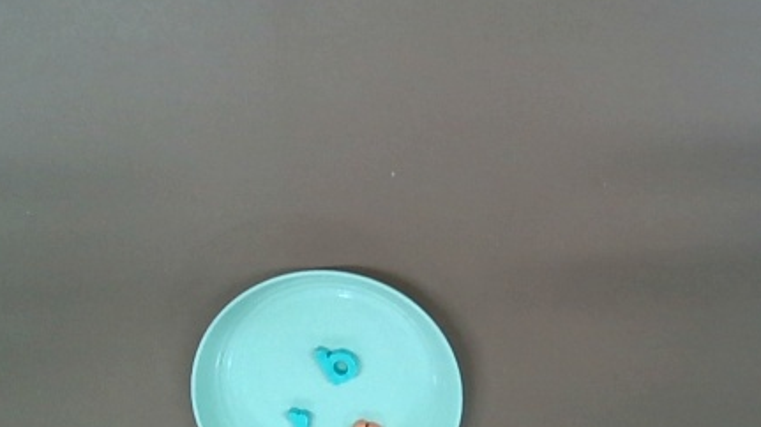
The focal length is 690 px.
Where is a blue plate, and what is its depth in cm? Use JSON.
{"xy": [279, 404], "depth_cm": 52.0}
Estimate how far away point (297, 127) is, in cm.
47.1
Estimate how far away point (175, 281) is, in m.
0.501
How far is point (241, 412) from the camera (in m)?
0.518
